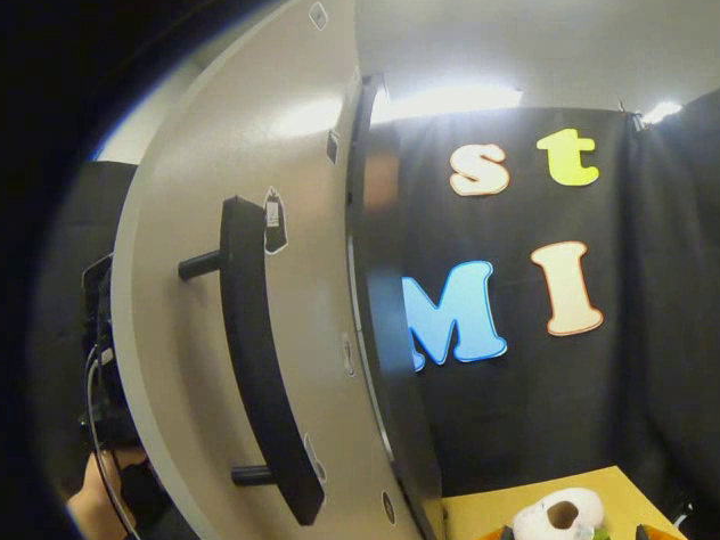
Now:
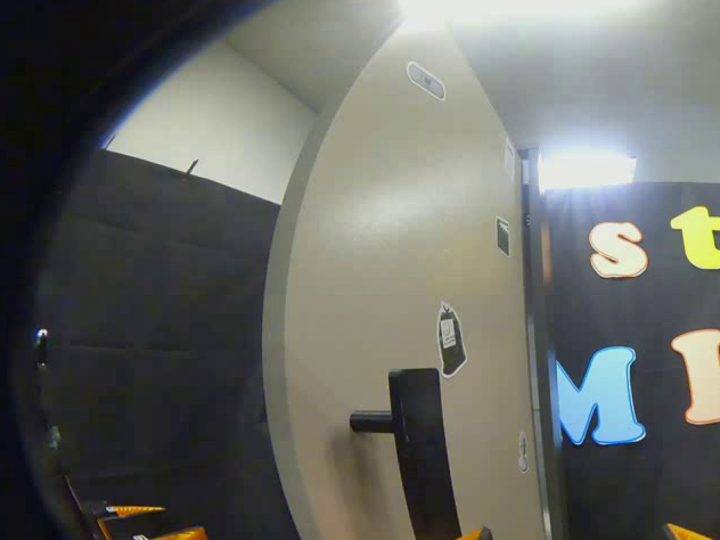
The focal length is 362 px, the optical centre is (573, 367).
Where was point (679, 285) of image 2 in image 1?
[541, 201]
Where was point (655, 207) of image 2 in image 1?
[523, 131]
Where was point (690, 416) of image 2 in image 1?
[552, 327]
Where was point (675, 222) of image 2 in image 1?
[541, 143]
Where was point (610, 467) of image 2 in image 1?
[473, 385]
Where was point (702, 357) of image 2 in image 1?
[562, 268]
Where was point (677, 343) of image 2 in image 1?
[536, 255]
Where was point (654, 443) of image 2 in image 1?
[516, 357]
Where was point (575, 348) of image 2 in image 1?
[431, 264]
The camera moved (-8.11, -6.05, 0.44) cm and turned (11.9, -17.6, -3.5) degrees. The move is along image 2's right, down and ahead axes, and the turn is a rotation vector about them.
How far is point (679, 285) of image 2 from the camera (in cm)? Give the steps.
Match in image 1: (541, 201)
Lens distortion: too large to triangulate
Depth ≈ 104.9 cm
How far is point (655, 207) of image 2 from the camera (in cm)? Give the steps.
Match in image 1: (523, 131)
Lens distortion: too large to triangulate
Depth ≈ 113.3 cm
